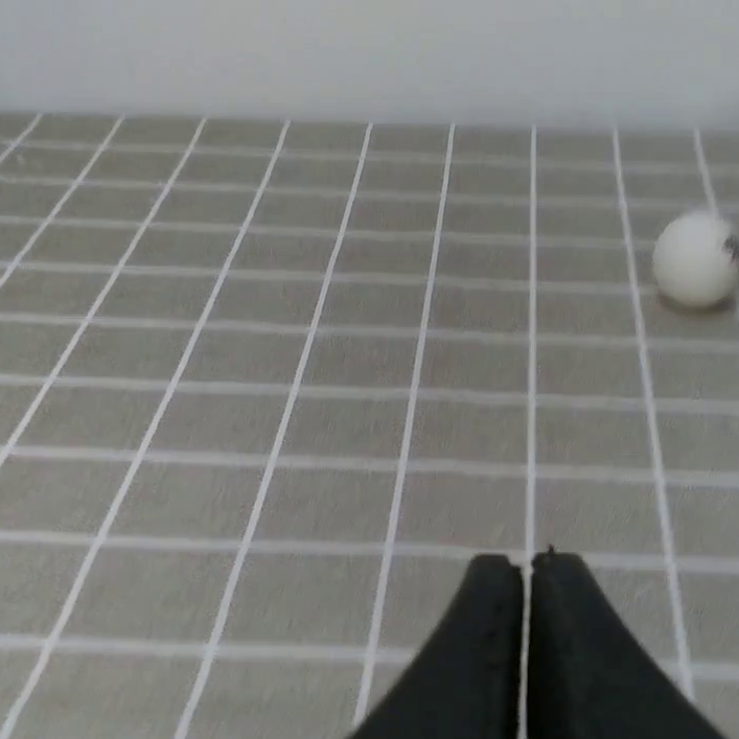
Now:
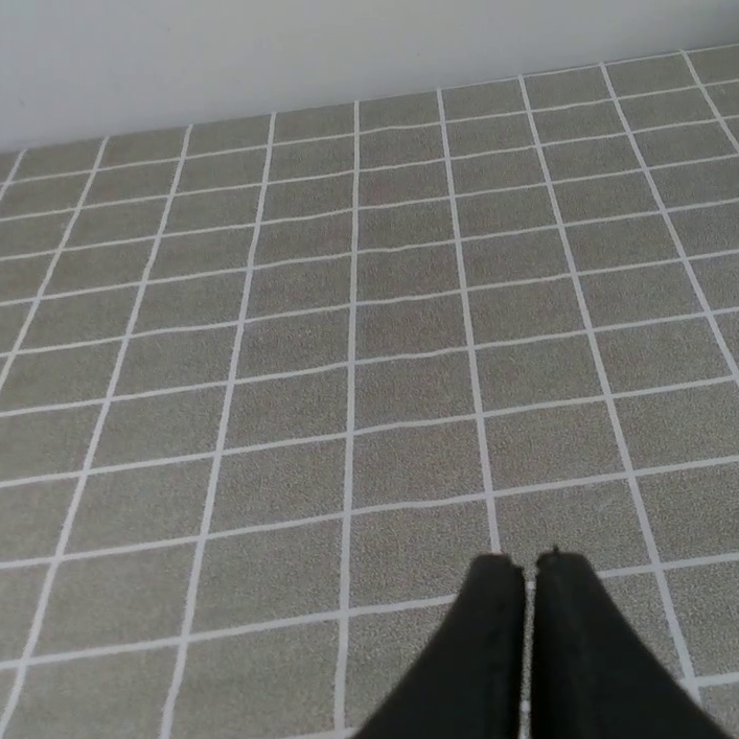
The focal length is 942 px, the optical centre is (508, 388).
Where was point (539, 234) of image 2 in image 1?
[613, 294]
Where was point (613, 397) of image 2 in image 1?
[664, 478]
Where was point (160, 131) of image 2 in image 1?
[258, 121]
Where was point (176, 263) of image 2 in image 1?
[257, 258]
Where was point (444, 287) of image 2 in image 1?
[514, 331]
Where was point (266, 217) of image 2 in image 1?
[350, 227]
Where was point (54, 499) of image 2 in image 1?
[106, 477]
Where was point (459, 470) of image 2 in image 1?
[504, 525]
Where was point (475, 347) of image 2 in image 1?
[536, 398]
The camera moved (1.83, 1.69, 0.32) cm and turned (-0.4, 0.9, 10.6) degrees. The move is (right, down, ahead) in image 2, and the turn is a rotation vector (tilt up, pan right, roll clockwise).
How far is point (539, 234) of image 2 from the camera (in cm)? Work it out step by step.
In image 1: (613, 294)
Lens distortion: small
With the camera's turn undone = (613, 294) rotated by (0.4, -0.9, -10.6) degrees = (579, 271)
Shift in x = 579 - 539 = 40 px
Pixels from centre = 579 - 508 = 71 px
Depth = (focal length * move right - pixels from centre * move ahead) / shift = (942 * 1.83 - 71 * 0.32) / 40 = (1723.86 - 22.72) / 40 = 1701.14 / 40 = 42.5 cm
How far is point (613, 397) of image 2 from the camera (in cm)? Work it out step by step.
In image 1: (664, 478)
Lens distortion: small
With the camera's turn undone = (664, 478) rotated by (0.4, -0.9, -10.6) degrees = (662, 442)
Shift in x = 662 - 613 = 49 px
Pixels from centre = 662 - 508 = 154 px
Depth = (focal length * move right - pixels from centre * move ahead) / shift = (942 * 1.83 - 154 * 0.32) / 49 = (1723.86 - 49.28) / 49 = 1674.58 / 49 = 34.2 cm
